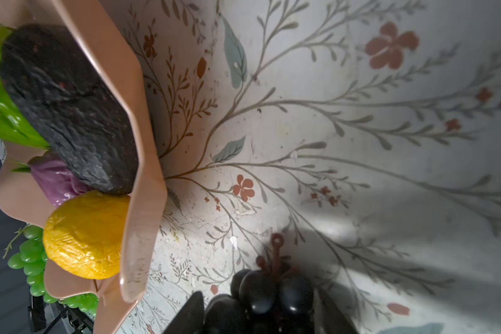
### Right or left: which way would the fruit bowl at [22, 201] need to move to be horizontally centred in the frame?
Right.

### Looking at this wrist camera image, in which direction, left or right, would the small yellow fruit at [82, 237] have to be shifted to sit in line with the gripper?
Right.

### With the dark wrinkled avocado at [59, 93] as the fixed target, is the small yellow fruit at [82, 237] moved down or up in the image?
Up.

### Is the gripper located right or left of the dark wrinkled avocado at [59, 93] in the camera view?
Right.

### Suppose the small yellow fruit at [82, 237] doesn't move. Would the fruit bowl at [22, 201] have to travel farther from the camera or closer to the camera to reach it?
Closer.

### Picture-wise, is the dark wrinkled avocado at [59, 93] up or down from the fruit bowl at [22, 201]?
Up.

